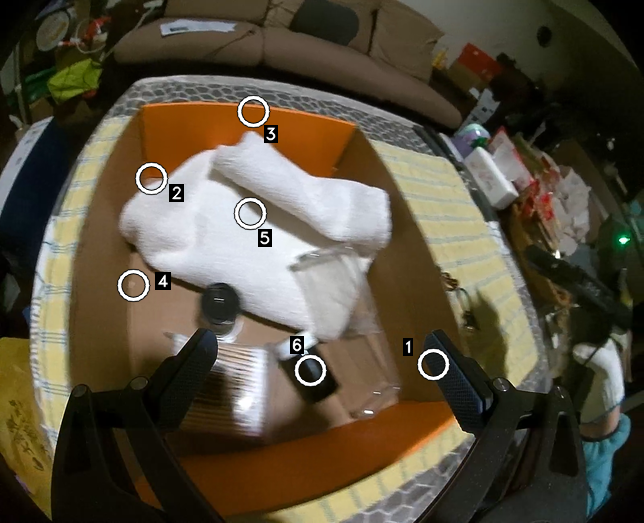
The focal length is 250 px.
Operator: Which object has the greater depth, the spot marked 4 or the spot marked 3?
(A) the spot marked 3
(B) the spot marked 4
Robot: A
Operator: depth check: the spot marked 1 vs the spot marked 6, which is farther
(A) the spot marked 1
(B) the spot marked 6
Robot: B
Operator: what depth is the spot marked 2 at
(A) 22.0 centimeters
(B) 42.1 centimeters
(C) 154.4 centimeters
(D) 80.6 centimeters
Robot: A
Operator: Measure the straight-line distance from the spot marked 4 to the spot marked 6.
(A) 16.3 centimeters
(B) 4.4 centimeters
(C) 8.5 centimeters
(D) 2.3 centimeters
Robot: A
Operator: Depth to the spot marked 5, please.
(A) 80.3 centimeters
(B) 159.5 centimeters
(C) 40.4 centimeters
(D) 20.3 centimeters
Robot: D
